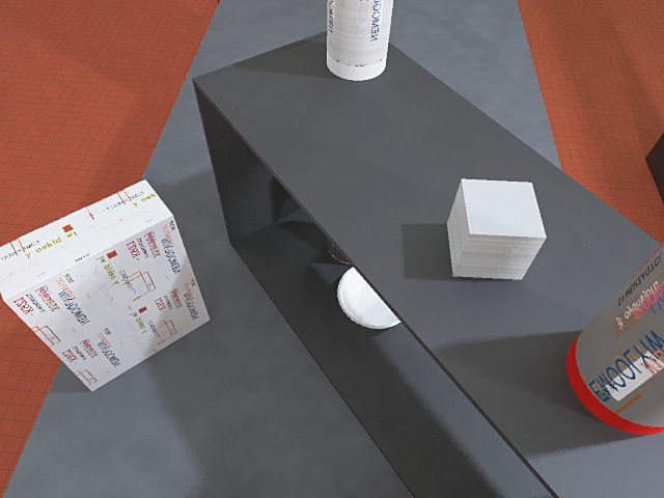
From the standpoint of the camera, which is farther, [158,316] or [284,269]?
[284,269]

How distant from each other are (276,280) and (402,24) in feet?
2.236

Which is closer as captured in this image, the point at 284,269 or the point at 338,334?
the point at 338,334

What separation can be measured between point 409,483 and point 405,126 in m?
0.356

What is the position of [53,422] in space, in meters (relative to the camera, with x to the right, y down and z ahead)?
(-0.303, 0.189, 0.547)

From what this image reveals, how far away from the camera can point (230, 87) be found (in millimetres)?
481

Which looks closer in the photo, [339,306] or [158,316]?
[158,316]

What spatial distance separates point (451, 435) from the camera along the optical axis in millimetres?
543

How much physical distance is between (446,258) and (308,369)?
0.284 meters

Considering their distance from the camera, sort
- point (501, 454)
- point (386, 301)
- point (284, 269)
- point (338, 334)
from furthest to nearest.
point (284, 269), point (338, 334), point (501, 454), point (386, 301)

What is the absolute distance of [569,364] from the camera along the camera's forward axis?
0.313 m

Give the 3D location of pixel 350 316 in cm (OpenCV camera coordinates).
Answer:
(2.2, 8.1, 59.7)

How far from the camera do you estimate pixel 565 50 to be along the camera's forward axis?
7.396ft

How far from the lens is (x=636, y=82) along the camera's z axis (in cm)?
212.0

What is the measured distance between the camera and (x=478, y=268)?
1.138 ft

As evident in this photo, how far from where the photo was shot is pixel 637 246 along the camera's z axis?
0.376 meters

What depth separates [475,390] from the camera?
0.306m

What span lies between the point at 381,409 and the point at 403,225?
263 millimetres

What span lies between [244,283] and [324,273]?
106 millimetres

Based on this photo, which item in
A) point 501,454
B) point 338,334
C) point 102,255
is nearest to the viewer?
point 102,255

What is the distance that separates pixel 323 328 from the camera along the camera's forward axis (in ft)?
2.022

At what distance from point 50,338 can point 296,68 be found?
349 mm

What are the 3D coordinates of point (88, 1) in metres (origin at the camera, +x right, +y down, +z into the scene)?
(-1.168, -1.188, 2.414)
